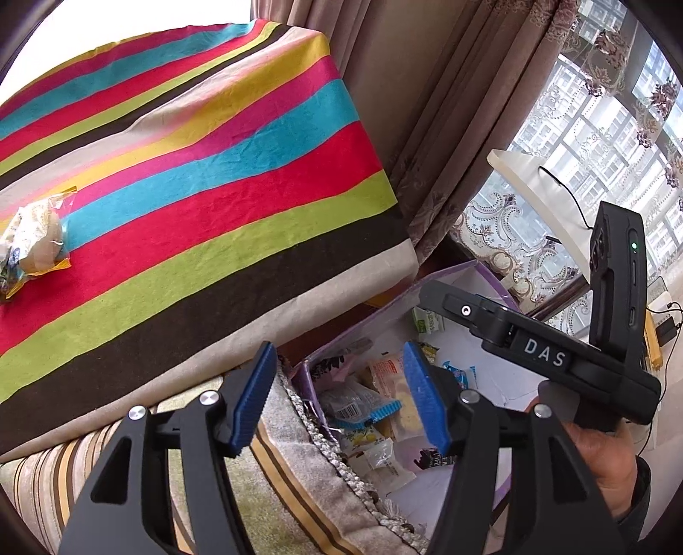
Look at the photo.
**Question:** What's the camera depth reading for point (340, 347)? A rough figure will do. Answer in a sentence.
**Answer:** It's about 25 centimetres away.

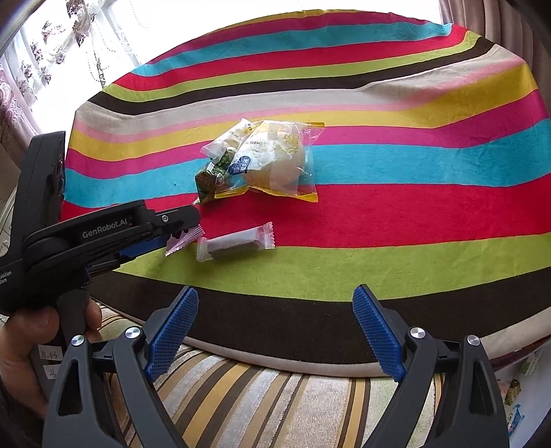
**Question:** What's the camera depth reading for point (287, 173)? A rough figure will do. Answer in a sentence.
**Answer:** It's about 18 centimetres away.

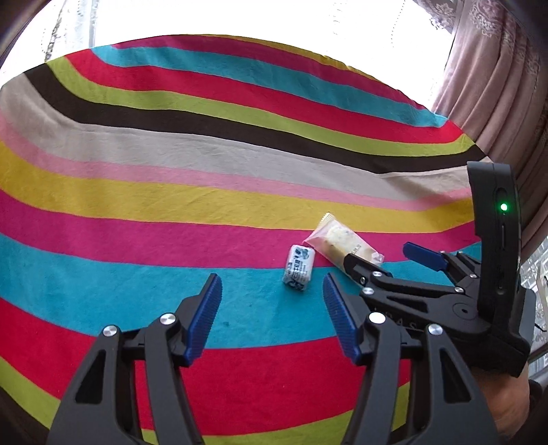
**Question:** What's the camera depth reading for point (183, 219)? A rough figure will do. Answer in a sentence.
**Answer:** It's about 18 centimetres away.

